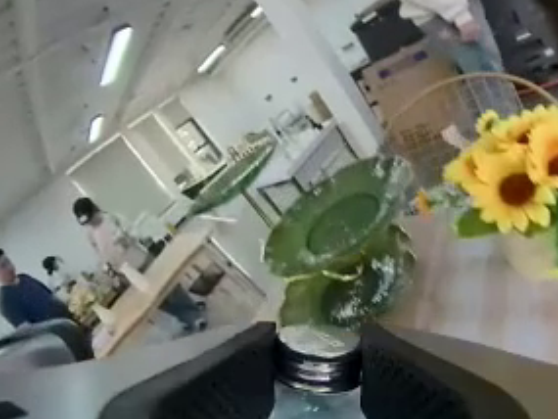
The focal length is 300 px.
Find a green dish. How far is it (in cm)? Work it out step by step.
Position in the image: (331, 226)
Edges: (273, 271), (409, 169)
Size in pixels = √((409 - 273)² + (271 - 169)²) = 170 px
True size ≈ 18.8 cm
Depth = focal length × true size / size in pixels = 300 × 18.8 / 170 = 33.2 cm
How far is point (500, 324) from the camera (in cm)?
28.4
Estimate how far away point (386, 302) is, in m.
0.37
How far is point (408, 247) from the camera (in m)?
0.41
